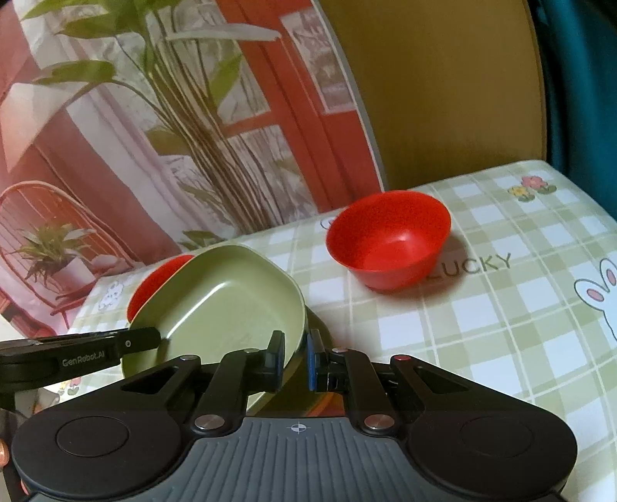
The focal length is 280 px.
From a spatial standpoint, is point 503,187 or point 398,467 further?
point 503,187

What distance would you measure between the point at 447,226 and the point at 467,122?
254 mm

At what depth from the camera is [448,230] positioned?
0.22m

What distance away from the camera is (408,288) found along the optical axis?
25.4cm

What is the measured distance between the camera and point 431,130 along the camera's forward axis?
383mm

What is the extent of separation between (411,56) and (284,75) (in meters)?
0.17

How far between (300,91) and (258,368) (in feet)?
1.14

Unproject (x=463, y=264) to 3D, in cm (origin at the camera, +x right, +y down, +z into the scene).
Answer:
(15.0, 1.1, 25.0)

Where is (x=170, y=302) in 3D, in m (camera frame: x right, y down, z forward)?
(-0.109, 0.040, 0.208)

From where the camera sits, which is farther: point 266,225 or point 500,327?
point 266,225

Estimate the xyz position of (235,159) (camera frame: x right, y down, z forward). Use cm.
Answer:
(-10.7, -13.6, 40.4)

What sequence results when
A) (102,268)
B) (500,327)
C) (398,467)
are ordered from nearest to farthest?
(398,467) → (500,327) → (102,268)

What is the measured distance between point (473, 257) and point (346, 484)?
266 mm

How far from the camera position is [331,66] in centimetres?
31.0

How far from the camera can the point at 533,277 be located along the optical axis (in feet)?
0.67

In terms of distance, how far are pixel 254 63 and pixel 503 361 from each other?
40.7 cm

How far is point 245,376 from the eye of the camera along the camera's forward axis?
0.08m

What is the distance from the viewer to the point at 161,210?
46.4 cm

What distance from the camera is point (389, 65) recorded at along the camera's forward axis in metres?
0.32

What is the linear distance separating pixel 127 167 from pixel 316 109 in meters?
0.31

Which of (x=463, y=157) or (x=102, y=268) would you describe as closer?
(x=463, y=157)

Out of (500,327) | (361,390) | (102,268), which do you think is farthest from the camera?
(102,268)

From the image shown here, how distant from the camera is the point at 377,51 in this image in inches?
12.16
